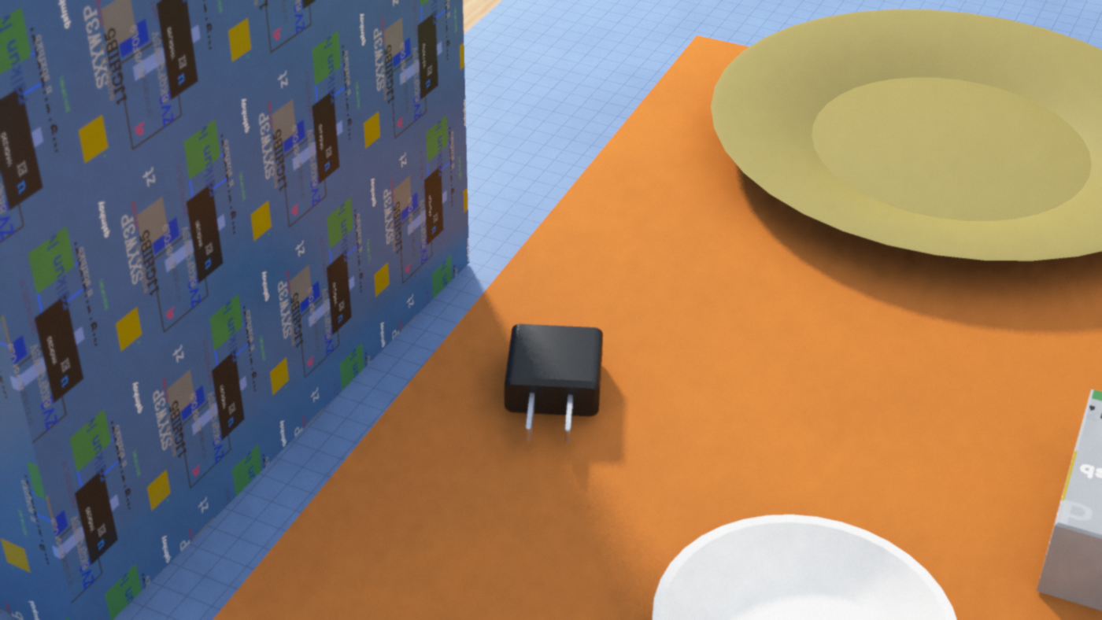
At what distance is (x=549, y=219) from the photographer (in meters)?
0.64

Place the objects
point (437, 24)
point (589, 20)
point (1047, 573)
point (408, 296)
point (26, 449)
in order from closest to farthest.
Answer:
point (26, 449) → point (1047, 573) → point (437, 24) → point (408, 296) → point (589, 20)

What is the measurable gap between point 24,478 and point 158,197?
8.2 cm

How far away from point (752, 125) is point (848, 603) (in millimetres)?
257

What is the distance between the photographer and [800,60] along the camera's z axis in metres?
0.72

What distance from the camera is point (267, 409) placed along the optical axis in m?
0.51

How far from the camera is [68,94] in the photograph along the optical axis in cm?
38.5

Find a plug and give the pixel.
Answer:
(553, 372)

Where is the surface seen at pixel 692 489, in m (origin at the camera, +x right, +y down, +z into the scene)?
(0.045, 0.057, 0.515)

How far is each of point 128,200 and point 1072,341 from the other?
339 mm

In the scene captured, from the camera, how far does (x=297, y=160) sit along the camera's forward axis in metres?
0.48

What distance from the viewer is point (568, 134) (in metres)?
0.69

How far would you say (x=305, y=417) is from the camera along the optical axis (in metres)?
0.54

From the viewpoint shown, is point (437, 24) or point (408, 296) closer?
point (437, 24)

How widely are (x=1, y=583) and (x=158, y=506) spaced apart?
4.8cm

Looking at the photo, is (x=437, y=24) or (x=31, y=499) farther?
(x=437, y=24)

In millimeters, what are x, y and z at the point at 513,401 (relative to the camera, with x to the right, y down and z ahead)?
(-12, 31, 539)

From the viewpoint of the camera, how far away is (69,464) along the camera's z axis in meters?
0.43
